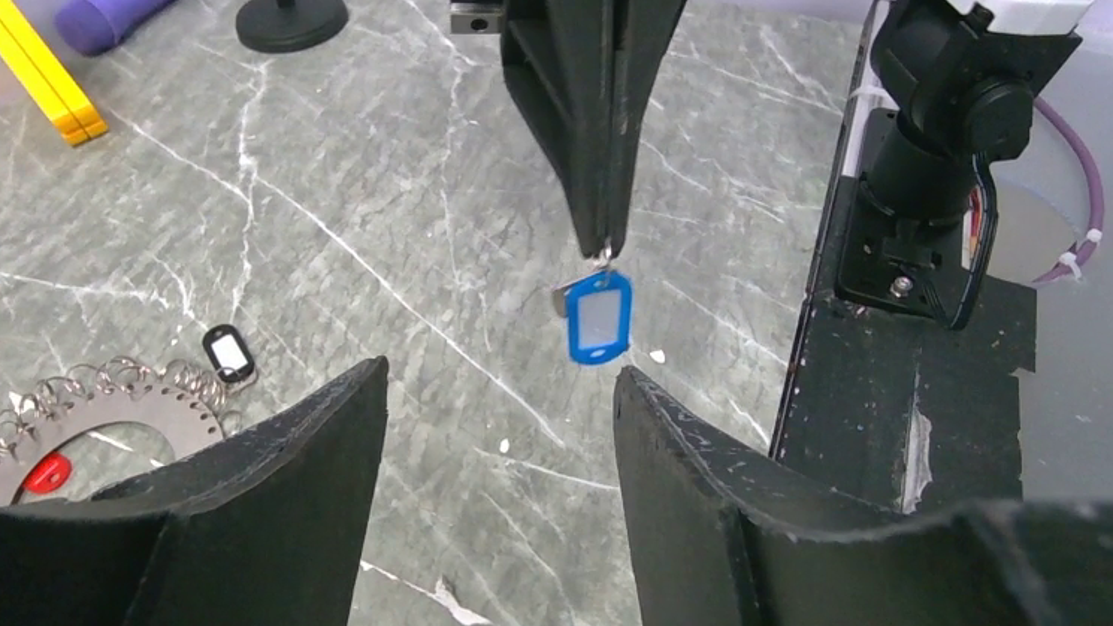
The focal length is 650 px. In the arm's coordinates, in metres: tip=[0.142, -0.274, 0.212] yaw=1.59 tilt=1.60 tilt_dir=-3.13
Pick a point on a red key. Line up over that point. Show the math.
Red key: pixel (54, 468)
Going straight down, the gripper lands at: (535, 615)
Error right in the image ≈ -0.271 m
Error up in the image ≈ 0.075 m
Image right, in the arm's axes = (cos(yaw), sin(yaw)) = (cos(1.59), sin(1.59)) = (-0.019, 1.000)
Image up, in the arm's axes = (-sin(yaw), cos(yaw)) = (-1.000, -0.019)
Move = error right · image right + error up · image up = -0.271 · (-0.019, 1.000) + 0.075 · (-1.000, -0.019) = (-0.070, -0.272) m
Target = tip + move = (0.142, -0.274) + (-0.070, -0.272) = (0.072, -0.546) m
Length of the move = √((-0.070)² + (-0.272)²) = 0.281 m
Lined up already (within 0.02 m)? 0.281 ≥ 0.02, so no
